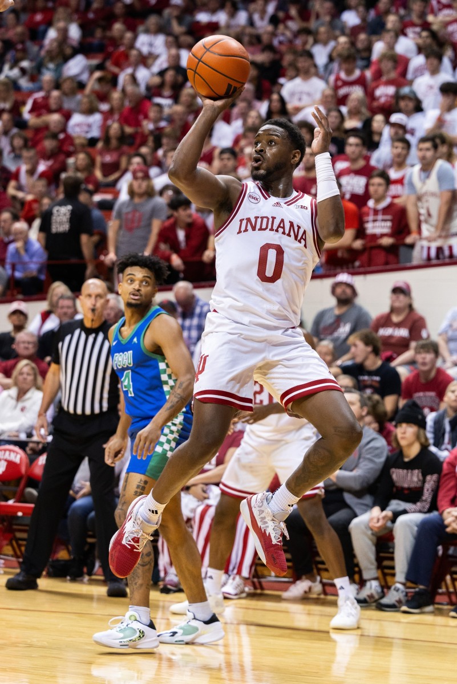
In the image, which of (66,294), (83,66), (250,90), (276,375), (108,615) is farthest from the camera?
(83,66)

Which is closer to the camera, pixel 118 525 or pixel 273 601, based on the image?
pixel 118 525

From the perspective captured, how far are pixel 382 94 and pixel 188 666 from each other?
10.8 meters

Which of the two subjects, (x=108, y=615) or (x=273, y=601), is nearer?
(x=108, y=615)

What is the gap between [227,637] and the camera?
588 centimetres

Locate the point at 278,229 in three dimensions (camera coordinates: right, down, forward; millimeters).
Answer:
(248, -560, 4855)

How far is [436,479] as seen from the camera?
759cm

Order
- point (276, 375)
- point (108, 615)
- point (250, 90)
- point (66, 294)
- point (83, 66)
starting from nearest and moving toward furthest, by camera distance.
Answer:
point (276, 375), point (108, 615), point (66, 294), point (250, 90), point (83, 66)

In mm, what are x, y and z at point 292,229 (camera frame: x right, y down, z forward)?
(320, -562, 4875)

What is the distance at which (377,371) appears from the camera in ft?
30.8

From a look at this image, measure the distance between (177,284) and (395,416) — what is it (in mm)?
3108

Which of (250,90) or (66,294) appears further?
(250,90)

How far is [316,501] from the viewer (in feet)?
22.1

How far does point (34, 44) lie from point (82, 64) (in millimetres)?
1879

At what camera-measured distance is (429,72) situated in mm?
13469

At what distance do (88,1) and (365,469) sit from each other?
16343mm

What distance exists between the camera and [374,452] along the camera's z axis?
313 inches

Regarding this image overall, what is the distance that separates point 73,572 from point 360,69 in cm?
959

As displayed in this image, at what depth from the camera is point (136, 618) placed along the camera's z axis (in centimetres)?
523

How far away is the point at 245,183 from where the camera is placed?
4980 mm

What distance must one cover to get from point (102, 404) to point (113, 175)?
843 centimetres

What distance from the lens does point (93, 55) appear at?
19.6m

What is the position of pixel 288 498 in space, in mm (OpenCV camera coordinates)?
(299, 775, 4812)
